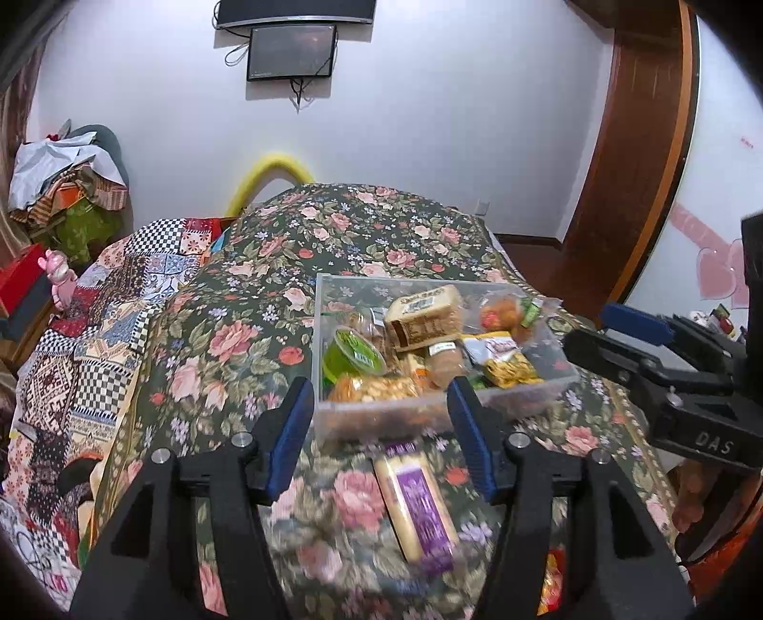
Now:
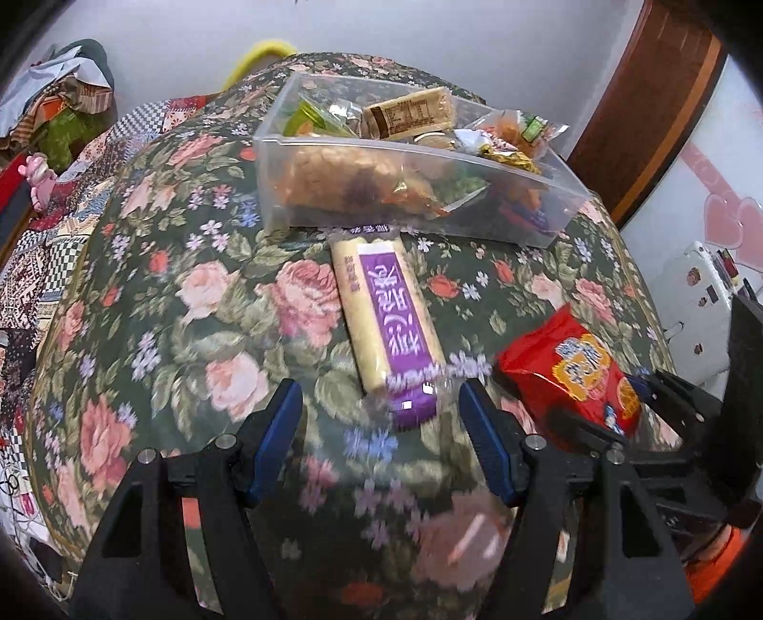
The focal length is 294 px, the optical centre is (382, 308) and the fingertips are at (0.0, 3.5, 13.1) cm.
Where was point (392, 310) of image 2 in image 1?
[422, 512]
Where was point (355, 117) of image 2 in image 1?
[379, 332]
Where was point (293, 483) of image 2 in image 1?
[364, 612]
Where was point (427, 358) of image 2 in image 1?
[446, 541]
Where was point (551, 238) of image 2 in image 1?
[545, 405]
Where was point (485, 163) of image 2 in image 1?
[489, 393]
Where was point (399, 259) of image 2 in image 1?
[424, 473]
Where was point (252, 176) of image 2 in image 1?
[295, 385]
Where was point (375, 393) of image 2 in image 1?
[413, 562]
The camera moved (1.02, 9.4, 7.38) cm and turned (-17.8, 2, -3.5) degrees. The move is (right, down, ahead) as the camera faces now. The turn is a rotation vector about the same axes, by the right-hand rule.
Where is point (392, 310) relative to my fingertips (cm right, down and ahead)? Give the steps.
In image 1: (422, 512)
Lens distortion: too large to triangulate
Estimated depth ≈ 15.1 cm
Right of the camera = (x − centre x) × depth / focal length = (392 − 382) × 15.1 / 294 = 0.5 cm
Down from the camera = (y − centre y) × depth / focal length = (310 − 308) × 15.1 / 294 = 0.1 cm
Offset = (right, down, depth) − fingertips = (0.5, 0.1, 15.1) − (0.0, 3.5, 13.1) = (0.5, -3.4, 2.0) cm
Would closing now pinch that exact spot? no
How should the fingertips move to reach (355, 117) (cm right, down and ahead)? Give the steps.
In image 1: (379, 332)
Lens distortion: too large to triangulate
Estimated depth ≈ 20.5 cm
Right of the camera ≈ -2.2 cm
Down from the camera ≈ -15.8 cm
Offset = (right, down, depth) − fingertips = (-2.2, -15.8, 20.5) − (0.0, 3.5, 13.1) = (-2.2, -19.3, 7.4) cm
Would closing now pinch that exact spot? no
